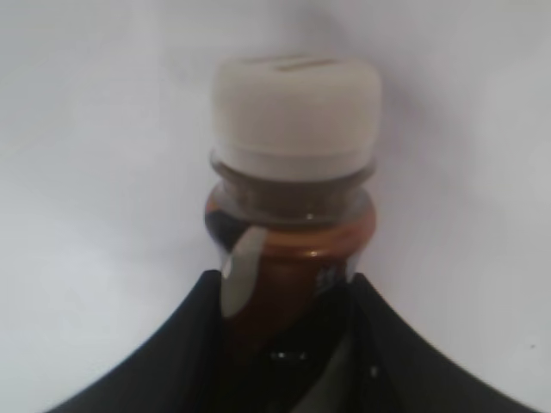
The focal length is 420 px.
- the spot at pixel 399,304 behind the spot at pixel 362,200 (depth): 0.9 in.
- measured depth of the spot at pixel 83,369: 6.6 in.
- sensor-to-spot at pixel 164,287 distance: 5.6 in.
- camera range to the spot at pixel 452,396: 2.6 in.
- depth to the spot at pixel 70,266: 5.5 in.
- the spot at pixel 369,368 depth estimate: 3.5 in.
